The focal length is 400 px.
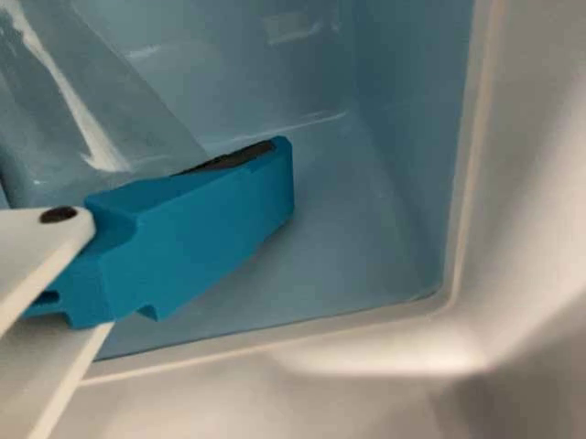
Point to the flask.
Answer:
(64,120)

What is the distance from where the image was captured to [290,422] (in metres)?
0.113

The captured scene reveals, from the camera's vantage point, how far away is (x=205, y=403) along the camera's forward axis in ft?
0.394

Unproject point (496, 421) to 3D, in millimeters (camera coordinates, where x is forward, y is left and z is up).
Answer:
(104, -53, -52)

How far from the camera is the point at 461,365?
0.371 feet

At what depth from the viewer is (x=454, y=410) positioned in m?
0.107

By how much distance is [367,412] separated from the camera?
11.1 cm

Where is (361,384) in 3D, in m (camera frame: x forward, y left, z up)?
(0.115, -0.021, -0.047)

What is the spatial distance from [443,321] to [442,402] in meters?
0.023

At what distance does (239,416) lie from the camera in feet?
0.381

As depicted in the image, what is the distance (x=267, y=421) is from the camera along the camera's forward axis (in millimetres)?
114

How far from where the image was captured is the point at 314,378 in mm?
119
